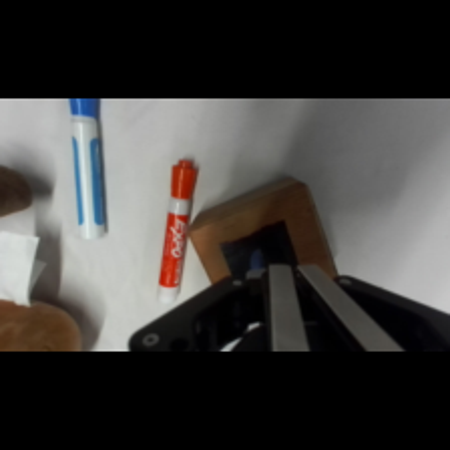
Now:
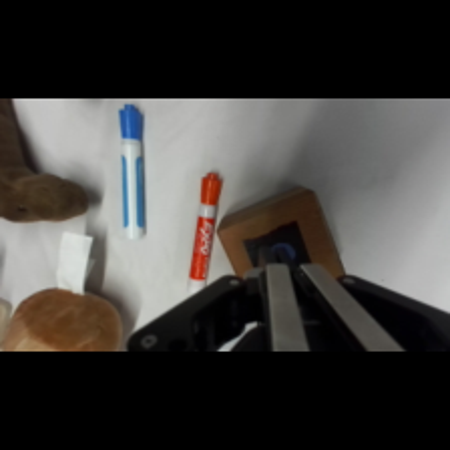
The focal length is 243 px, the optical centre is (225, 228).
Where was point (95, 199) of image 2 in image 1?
[44, 191]
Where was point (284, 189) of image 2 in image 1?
[270, 182]
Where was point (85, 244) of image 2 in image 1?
[29, 245]
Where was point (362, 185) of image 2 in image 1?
[362, 178]
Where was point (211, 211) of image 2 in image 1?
[184, 207]
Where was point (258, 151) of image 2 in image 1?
[240, 135]
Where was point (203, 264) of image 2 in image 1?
[175, 268]
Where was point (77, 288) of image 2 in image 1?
[21, 298]
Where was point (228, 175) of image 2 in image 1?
[204, 163]
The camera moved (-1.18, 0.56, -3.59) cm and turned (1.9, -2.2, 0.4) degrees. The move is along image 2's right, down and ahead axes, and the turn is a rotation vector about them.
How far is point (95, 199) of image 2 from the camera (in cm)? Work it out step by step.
Same point in image 1: (44, 191)
Lens distortion: small
Without the rotation = (44, 191) rotated by (-1.9, 2.2, -0.4) degrees = (59, 201)
Disparity in x = 59 − 95 = -36 px
Pixels from centre = 59 − 225 = -166 px
Depth = (focal length × move right − pixels from centre × move ahead) / disparity = (243 × (-1.18) − (-166) × (-3.59)) / (-36) = (-286.74 − 595.94) / (-36) = -882.68 / (-36) = 24.5 cm
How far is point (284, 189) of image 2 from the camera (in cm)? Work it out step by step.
Same point in image 1: (270, 182)
Lens distortion: small
Without the rotation = (270, 182) rotated by (-1.9, 2.2, -0.4) degrees = (279, 190)
Disparity in x = 279 − 284 = -5 px, too small to triangulate
Depth ≈ 22.7 cm
